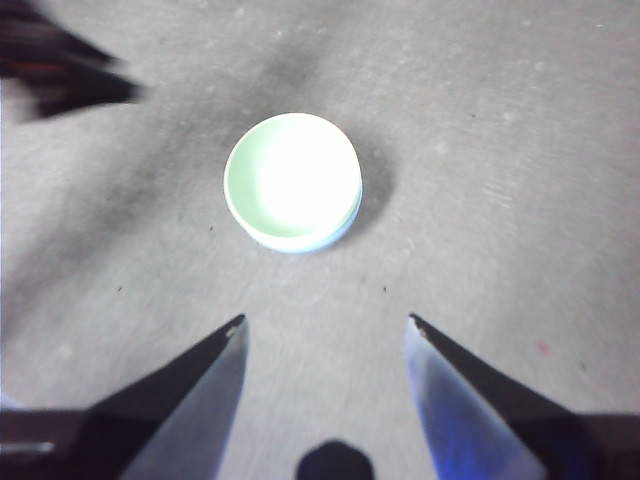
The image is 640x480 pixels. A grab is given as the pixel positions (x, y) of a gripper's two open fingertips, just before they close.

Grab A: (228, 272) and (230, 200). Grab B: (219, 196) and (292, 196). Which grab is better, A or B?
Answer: B

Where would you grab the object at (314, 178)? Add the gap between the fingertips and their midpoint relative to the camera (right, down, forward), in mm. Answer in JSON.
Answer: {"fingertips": [[319, 200], [367, 228]], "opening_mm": 61, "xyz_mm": [16, -26, 479]}

